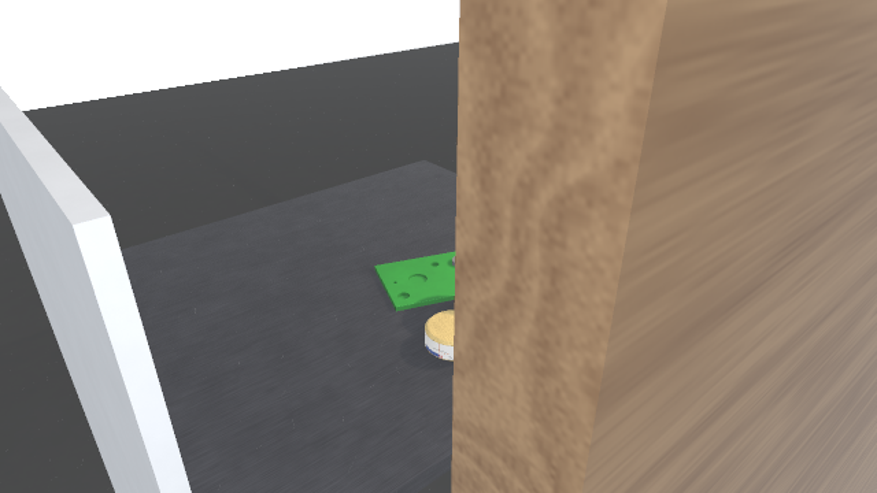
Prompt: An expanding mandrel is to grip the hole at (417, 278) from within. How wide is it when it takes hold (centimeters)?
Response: 3.3

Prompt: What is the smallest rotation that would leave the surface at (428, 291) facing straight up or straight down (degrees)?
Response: 1

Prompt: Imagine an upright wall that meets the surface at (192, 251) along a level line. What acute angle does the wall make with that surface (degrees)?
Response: 90

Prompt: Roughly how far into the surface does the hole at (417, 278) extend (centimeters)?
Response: 0.4

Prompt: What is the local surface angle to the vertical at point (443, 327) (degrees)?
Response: 90

